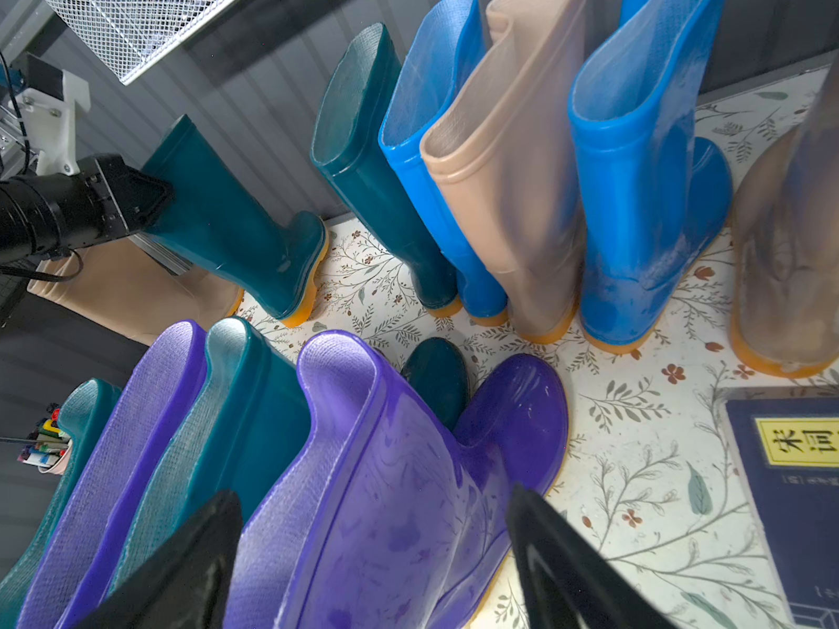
Query: Using screen coordinates where y increases downward, is the dy needed to move a cursor from the glossy purple rubber boot at [375, 542] to the paper-stuffed teal boot at [214, 226] negative or positive?
(A) negative
(B) positive
Result: (A)
Query: If you subtract the horizontal image position of the glossy purple rubber boot at [375, 542] from that of the bright blue boot at [655, 177], measured from the left edge, is the result positive?
(A) yes
(B) no
Result: (A)
Query: Which direction, as seen by the camera, would carry the glossy purple rubber boot at [375, 542] away from the bright blue boot at [655, 177] rather than toward it: left or right?
(A) right
(B) left
Result: (B)
Query: Splitting the photo into two halves along a vertical line through the gripper, is the paper-stuffed teal boot at [214, 226] missing from the left or right part?
(A) right
(B) left
Result: (A)
Query: In a nearest-first ordering of the paper-stuffed teal boot at [214, 226] and the glossy purple rubber boot at [375, 542] by distance from the camera, would placing the glossy purple rubber boot at [375, 542] first be correct or wrong?
(A) wrong
(B) correct
Result: (B)
Query: With col = 1 - int(2 * x / width), which index would the paper-stuffed teal boot at [214, 226] get, column 1 or column 0?
(A) column 0
(B) column 1
Result: (B)
